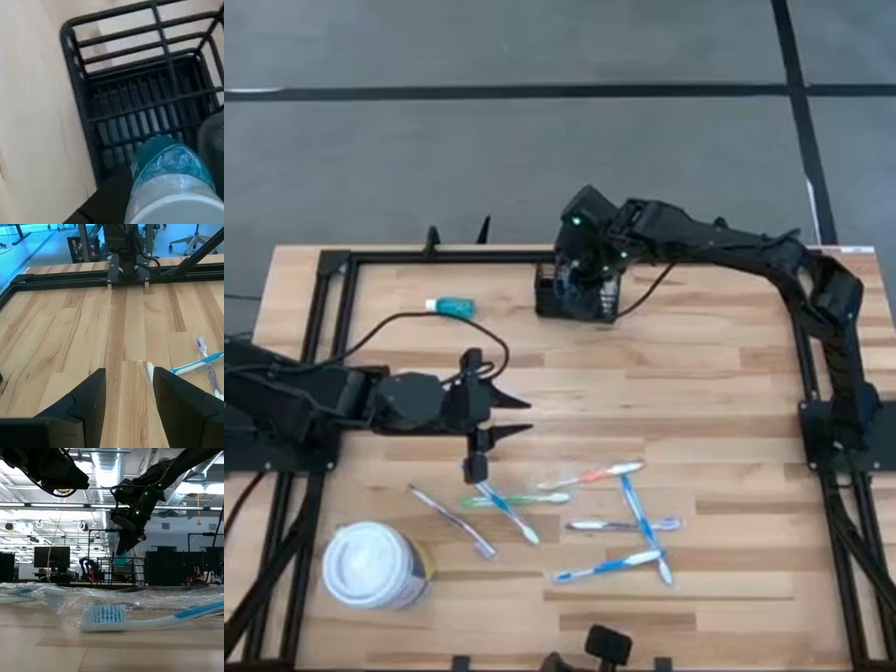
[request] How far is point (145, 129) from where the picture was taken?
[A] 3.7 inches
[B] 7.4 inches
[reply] B
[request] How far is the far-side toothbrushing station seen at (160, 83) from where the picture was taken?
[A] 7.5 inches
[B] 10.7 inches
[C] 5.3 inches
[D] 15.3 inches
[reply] A
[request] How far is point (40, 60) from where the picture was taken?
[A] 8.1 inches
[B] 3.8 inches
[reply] A
